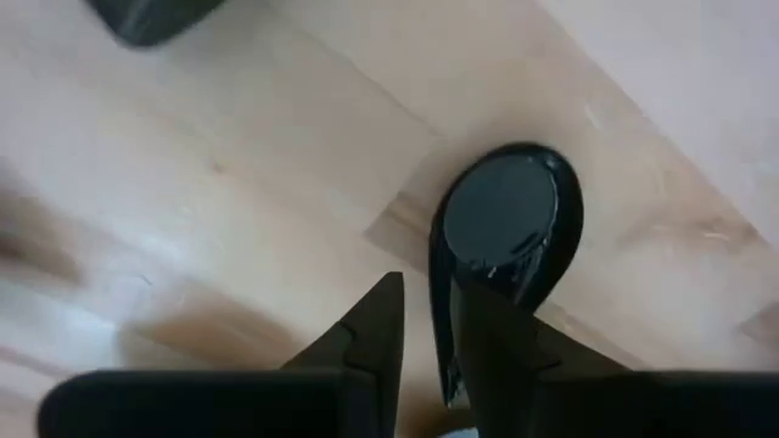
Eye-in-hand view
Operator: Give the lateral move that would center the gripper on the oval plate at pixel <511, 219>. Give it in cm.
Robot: 2.8 to the right
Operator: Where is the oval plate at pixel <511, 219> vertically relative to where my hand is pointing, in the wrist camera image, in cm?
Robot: 1.2 up
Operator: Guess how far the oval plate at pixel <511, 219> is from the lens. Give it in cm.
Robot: 12.7
